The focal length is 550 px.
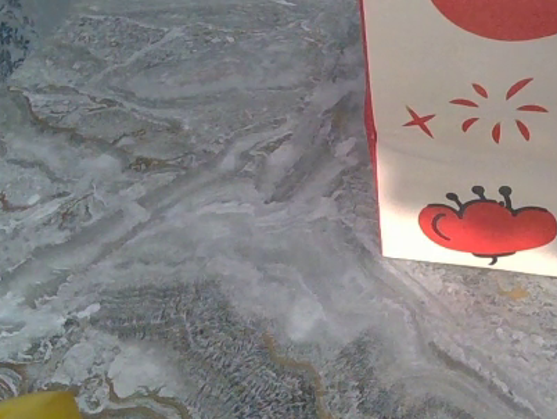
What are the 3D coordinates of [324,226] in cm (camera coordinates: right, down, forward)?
(1.7, 0.6, 19.2)

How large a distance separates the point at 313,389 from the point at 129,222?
0.096 meters

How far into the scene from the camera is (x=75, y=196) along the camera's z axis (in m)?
0.224

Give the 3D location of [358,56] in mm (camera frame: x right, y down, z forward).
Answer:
(37, -71, 250)

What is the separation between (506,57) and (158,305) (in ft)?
0.432

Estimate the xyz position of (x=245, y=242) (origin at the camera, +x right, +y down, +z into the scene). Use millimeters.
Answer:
(-11, 11, 195)

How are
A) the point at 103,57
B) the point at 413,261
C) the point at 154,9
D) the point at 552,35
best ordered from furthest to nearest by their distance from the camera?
the point at 154,9, the point at 103,57, the point at 413,261, the point at 552,35

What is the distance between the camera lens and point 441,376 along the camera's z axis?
0.151 metres

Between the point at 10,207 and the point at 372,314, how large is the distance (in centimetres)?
15.0

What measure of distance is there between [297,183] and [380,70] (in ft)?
0.296

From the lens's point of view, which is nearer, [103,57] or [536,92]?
[536,92]

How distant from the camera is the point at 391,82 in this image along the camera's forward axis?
122mm

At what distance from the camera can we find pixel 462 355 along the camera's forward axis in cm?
15.4

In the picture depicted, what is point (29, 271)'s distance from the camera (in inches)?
8.02

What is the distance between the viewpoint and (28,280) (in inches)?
7.91

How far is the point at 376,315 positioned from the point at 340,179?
5.9 cm

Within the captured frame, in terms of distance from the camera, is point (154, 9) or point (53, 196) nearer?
point (53, 196)

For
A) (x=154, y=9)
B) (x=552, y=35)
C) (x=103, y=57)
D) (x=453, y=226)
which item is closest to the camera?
(x=552, y=35)

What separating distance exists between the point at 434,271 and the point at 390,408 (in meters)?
0.047

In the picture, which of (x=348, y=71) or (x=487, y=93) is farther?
(x=348, y=71)

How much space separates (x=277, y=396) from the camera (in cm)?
15.7

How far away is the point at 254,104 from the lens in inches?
9.46

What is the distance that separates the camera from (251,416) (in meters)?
0.155
